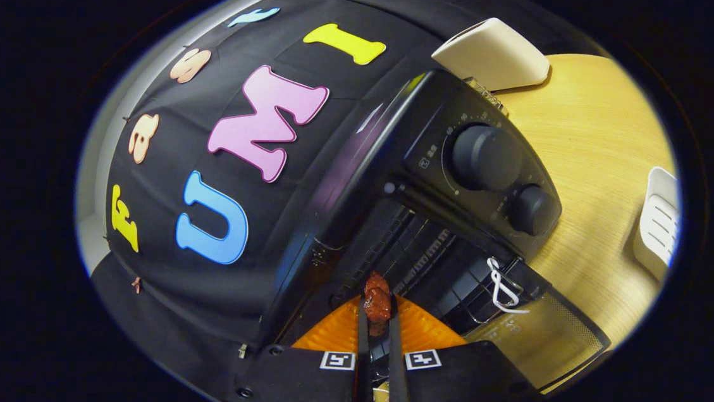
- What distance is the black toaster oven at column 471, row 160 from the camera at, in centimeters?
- Roughly 8.0 cm.
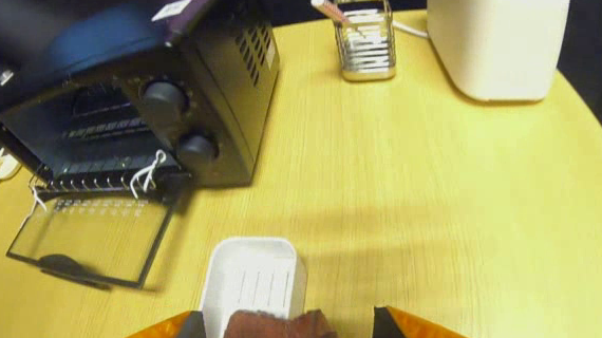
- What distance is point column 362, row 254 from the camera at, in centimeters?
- Roughly 27.6 cm.
